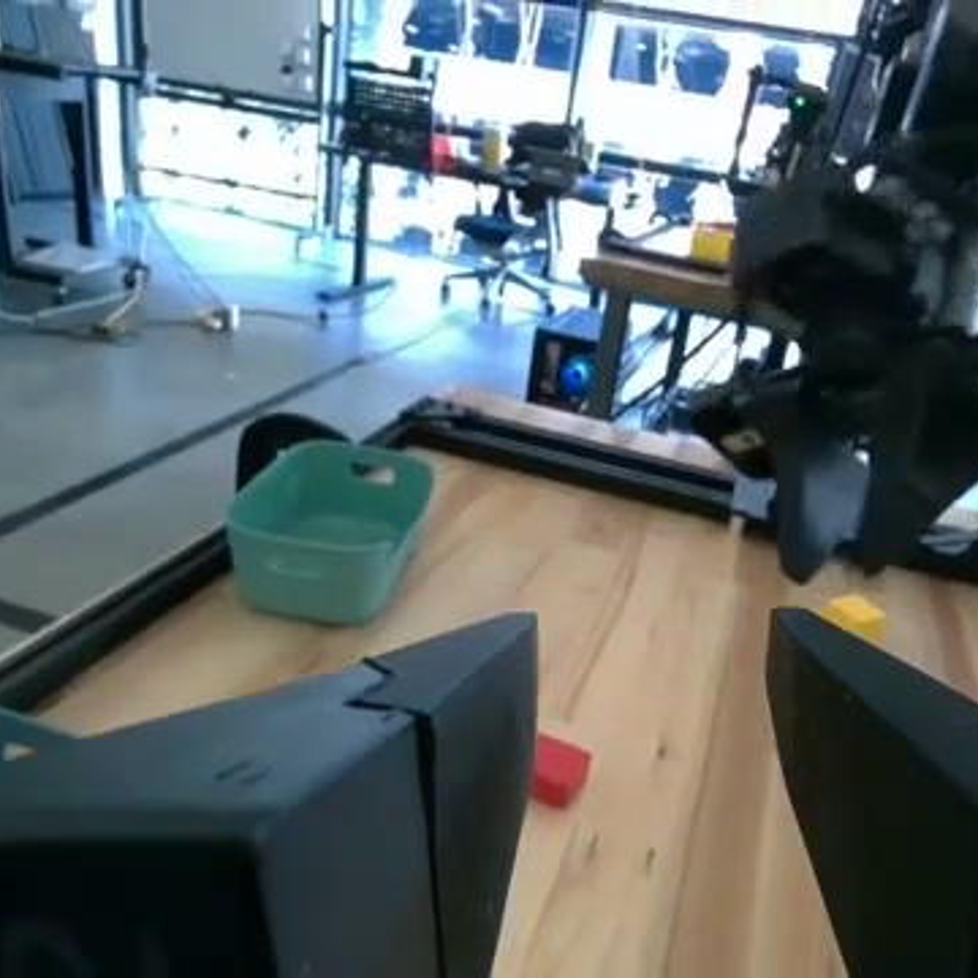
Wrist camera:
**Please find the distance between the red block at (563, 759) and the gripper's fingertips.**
34.8 cm.

